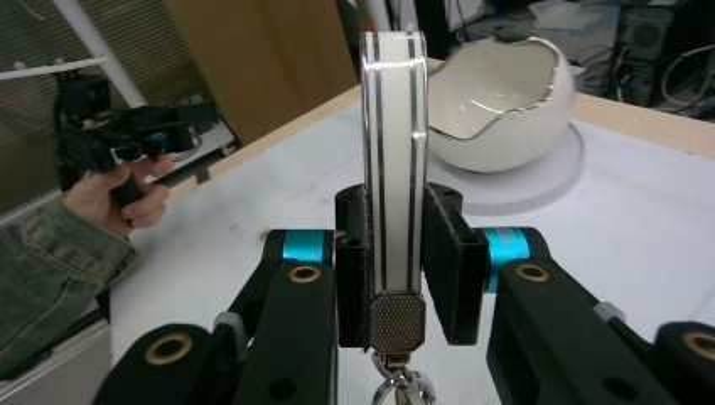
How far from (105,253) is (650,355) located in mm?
419

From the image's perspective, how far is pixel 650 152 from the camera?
329 mm

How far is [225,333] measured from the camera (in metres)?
0.061

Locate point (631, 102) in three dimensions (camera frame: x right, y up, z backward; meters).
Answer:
(1.039, 0.377, -1.379)

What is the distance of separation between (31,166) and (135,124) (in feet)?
7.606

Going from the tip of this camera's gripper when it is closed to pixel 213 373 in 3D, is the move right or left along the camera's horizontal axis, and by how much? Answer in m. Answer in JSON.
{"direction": "left", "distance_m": 0.031}

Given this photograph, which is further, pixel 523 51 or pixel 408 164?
pixel 523 51

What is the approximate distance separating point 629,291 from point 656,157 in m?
0.152

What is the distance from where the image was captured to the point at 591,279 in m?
0.257

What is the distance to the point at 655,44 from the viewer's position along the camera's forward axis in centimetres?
122.6

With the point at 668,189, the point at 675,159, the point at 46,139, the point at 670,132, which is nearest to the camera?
the point at 668,189

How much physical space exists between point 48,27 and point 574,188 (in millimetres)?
2272

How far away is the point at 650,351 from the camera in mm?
58

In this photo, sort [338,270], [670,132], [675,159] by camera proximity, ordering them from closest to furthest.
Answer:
[338,270]
[675,159]
[670,132]

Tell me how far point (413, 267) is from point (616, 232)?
0.257 meters

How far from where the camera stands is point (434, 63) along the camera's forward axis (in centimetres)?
65.1

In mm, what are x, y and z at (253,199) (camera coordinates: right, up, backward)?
(-126, 2, -447)

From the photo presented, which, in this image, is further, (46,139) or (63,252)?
(46,139)

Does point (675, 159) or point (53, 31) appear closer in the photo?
point (675, 159)

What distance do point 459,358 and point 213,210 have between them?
0.340 m

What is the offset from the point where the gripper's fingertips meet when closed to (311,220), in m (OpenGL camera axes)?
(-0.058, -0.013, -0.276)

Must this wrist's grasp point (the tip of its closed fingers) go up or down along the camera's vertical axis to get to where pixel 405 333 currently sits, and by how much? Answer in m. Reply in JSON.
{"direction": "down", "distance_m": 0.029}

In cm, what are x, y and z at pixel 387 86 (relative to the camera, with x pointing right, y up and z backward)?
(0.7, 2.7, -8.8)

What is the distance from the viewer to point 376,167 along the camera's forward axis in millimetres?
93

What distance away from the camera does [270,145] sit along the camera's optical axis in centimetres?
57.9

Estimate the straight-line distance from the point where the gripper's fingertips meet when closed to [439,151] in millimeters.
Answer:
236

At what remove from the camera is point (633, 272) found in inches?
9.92
